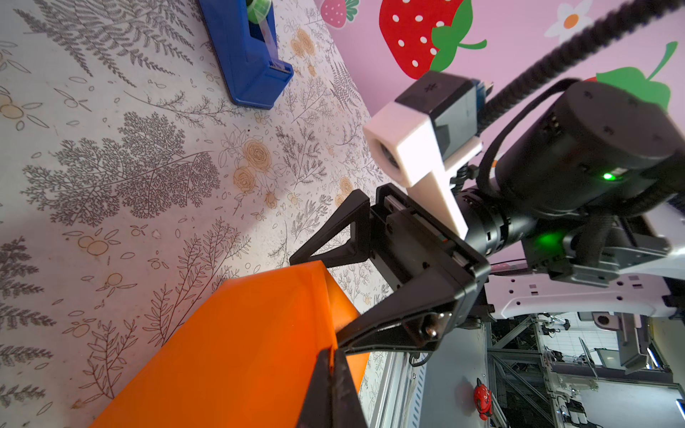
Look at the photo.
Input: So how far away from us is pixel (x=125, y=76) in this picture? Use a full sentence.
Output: Seen from the camera, pixel (x=125, y=76) lies at a depth of 8.4 inches.
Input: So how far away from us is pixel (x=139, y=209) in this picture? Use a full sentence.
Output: Seen from the camera, pixel (x=139, y=209) lies at a depth of 7.8 inches.
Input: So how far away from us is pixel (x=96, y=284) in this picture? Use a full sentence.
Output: Seen from the camera, pixel (x=96, y=284) lies at a depth of 6.7 inches.
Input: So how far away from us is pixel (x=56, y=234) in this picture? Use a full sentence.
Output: Seen from the camera, pixel (x=56, y=234) lies at a depth of 6.4 inches.
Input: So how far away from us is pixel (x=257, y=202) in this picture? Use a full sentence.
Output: Seen from the camera, pixel (x=257, y=202) lies at a depth of 11.3 inches.
